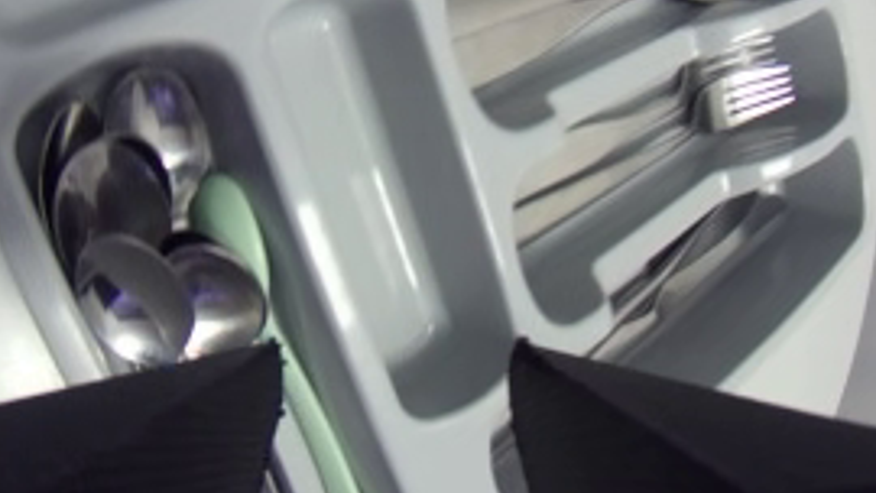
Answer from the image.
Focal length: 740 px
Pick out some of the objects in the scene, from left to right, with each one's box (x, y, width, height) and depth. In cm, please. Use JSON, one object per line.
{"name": "metal spoon", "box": [36, 94, 65, 130], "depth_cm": 16.6}
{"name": "metal spoon", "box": [49, 136, 123, 130], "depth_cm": 17.2}
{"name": "metal spoon", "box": [75, 234, 120, 136], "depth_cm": 17.0}
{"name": "metal spoon", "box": [104, 65, 110, 162], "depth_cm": 18.4}
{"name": "metal fork", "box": [516, 58, 279, 185], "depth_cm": 32.9}
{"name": "metal fork", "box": [516, 32, 266, 169], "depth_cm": 30.5}

